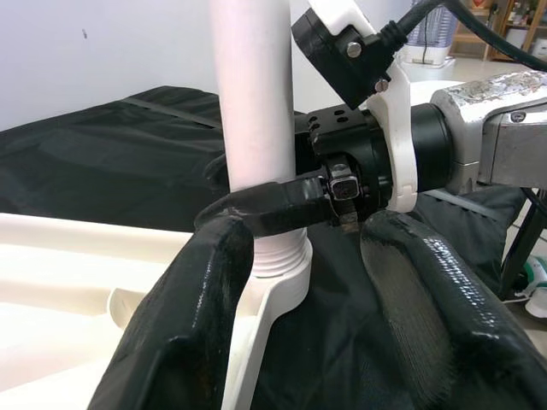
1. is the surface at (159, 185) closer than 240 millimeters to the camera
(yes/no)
no
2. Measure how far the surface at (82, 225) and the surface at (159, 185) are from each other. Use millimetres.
Between the surface at (82, 225) and the surface at (159, 185), the distance is 105 millimeters.
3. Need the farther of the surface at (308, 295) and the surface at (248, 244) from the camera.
When the surface at (308, 295) and the surface at (248, 244) are compared by camera distance, the farther is the surface at (308, 295).
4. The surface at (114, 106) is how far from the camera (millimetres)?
Measured from the camera, the surface at (114, 106) is 504 millimeters away.
